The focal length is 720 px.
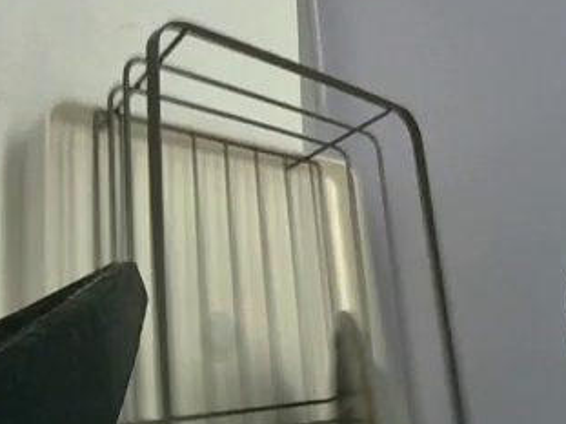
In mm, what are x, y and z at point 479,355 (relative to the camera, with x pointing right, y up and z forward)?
(152, -111, 548)

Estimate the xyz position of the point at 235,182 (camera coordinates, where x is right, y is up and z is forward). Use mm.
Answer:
(-35, 23, 558)

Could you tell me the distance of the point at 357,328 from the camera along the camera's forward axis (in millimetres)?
585

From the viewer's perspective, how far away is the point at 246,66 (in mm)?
639

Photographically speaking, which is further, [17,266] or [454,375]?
[454,375]

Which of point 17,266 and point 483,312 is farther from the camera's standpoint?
point 483,312

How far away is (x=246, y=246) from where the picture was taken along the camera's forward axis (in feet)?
1.793

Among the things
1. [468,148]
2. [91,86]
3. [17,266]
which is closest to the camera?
[17,266]

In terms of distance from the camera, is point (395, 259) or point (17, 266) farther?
point (395, 259)

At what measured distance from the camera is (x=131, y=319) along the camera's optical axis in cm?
15.1

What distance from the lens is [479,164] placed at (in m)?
0.578

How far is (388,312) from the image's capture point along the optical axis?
60.8 cm

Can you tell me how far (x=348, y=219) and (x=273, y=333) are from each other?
137 millimetres

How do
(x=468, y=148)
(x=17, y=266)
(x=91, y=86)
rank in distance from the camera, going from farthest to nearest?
(x=468, y=148) > (x=91, y=86) > (x=17, y=266)

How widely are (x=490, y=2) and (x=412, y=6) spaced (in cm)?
8.9

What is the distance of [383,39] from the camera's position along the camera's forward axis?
688mm

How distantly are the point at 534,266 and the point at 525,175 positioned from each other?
0.235 feet

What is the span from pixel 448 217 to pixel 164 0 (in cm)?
29.5

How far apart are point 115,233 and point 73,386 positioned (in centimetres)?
35.7

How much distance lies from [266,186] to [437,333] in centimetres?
18.4

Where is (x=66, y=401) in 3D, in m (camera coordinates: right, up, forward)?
(-0.034, -0.030, 0.118)

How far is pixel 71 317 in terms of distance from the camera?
0.120 meters

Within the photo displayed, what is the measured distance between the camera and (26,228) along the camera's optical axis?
0.458 metres
